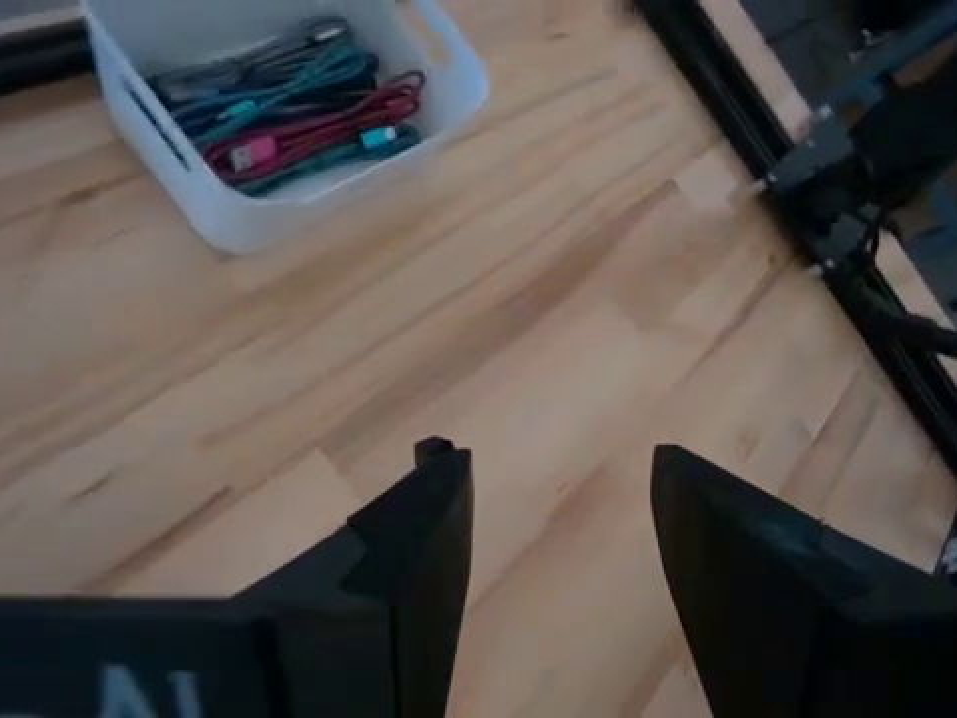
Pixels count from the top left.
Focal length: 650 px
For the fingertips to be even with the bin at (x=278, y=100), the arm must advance 32 centimetres.
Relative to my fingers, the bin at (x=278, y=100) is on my left.
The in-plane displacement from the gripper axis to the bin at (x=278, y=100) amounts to 15 centimetres left and 7 centimetres up.
